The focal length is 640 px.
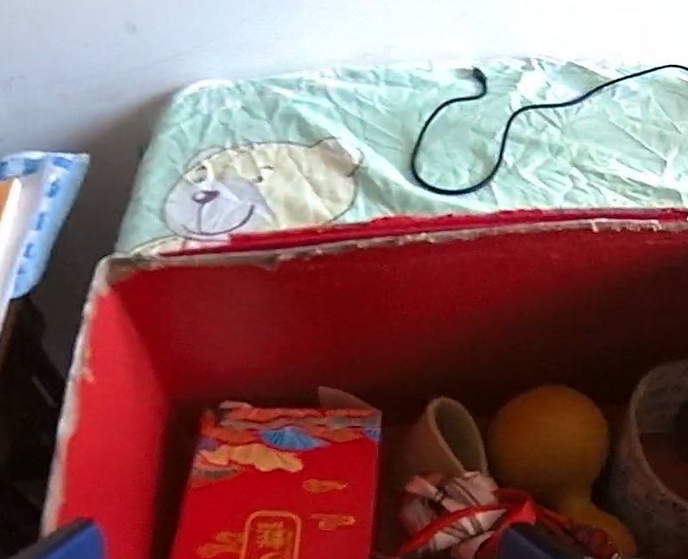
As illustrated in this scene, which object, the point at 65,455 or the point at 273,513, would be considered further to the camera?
the point at 273,513

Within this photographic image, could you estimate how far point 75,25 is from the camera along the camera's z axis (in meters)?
0.555

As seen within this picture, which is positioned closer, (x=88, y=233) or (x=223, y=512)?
(x=223, y=512)

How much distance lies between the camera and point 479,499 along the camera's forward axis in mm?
231

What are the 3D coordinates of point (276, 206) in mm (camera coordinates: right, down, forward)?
(-49, -54, 458)

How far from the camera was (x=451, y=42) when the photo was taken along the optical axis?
1.977 ft

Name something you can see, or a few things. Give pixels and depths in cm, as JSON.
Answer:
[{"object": "red packet", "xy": [272, 557], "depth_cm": 22.7}, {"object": "red box", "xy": [119, 421], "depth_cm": 22.3}]

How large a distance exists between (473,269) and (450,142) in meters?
0.288

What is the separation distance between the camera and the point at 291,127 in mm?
536

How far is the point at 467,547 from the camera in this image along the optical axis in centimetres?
21.4

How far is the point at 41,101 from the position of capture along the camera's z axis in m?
0.605

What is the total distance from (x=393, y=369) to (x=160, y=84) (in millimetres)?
457

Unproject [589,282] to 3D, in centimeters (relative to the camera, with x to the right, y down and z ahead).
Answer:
(10.3, -0.1, 25.4)

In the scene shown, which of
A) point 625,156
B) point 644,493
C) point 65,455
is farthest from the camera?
point 625,156

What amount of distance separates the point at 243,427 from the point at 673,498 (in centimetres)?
18.7

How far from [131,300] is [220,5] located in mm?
422

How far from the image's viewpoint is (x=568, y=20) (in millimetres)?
583

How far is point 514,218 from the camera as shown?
0.771 ft
